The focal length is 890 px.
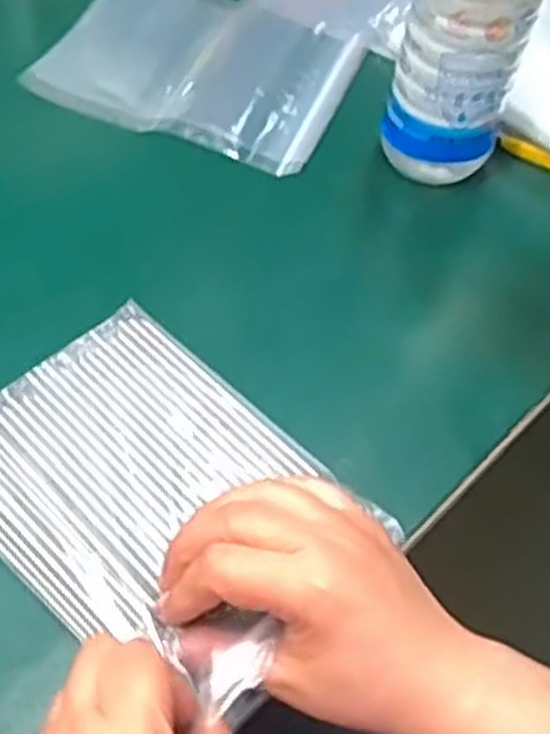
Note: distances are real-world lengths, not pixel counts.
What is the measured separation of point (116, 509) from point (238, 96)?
0.330m

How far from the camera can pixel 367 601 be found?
13.13 inches

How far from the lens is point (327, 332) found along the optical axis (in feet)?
2.001

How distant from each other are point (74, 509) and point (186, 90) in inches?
13.04

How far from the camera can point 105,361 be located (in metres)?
0.443

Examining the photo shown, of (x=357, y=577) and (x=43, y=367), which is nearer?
(x=357, y=577)

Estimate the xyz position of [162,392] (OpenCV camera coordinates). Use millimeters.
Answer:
(-56, 13, 436)

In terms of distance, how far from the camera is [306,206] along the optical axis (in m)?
0.578

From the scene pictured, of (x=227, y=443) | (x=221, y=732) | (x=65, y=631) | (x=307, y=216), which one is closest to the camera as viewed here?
(x=221, y=732)

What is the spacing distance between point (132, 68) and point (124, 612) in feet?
1.303

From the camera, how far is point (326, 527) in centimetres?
34.7

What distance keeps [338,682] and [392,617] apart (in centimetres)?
3.1

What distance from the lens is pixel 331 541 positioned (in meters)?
0.341

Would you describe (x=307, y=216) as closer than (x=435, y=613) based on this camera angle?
No

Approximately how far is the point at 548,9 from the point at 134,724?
1.903ft

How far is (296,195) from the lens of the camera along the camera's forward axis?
575 mm

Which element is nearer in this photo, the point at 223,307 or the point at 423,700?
the point at 423,700

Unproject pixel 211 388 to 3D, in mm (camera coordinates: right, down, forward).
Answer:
(-32, 11, 442)

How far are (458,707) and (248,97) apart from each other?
420mm

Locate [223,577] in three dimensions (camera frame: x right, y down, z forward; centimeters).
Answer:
(-1.9, 7.8, 32.9)

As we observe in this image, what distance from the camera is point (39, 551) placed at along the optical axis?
38.1cm

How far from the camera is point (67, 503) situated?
0.395m

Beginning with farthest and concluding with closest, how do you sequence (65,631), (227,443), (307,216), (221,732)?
(307,216)
(227,443)
(65,631)
(221,732)
